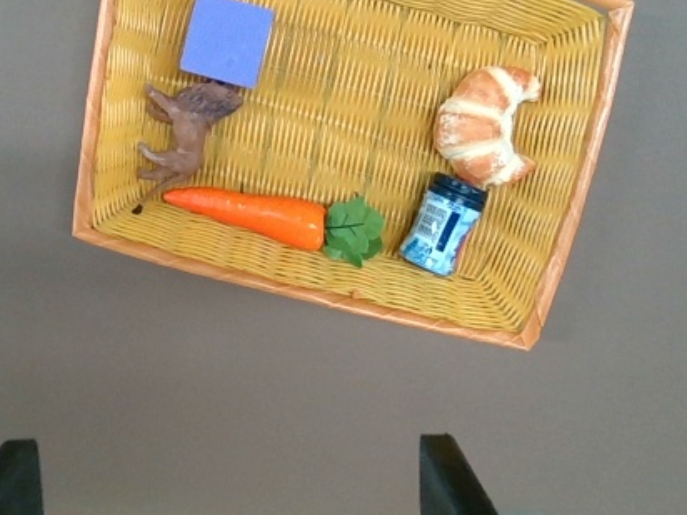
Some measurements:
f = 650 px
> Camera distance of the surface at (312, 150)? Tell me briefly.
In this image, the depth of the surface at (312, 150) is roughly 55.8 cm.
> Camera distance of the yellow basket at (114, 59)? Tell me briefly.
In this image, the depth of the yellow basket at (114, 59) is roughly 47.2 cm.
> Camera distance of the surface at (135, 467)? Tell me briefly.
In this image, the depth of the surface at (135, 467) is roughly 61.8 cm.
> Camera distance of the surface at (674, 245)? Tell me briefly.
In this image, the depth of the surface at (674, 245) is roughly 60.0 cm.
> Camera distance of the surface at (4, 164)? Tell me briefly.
In this image, the depth of the surface at (4, 164) is roughly 54.1 cm.
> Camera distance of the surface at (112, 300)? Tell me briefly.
In this image, the depth of the surface at (112, 300) is roughly 57.7 cm.
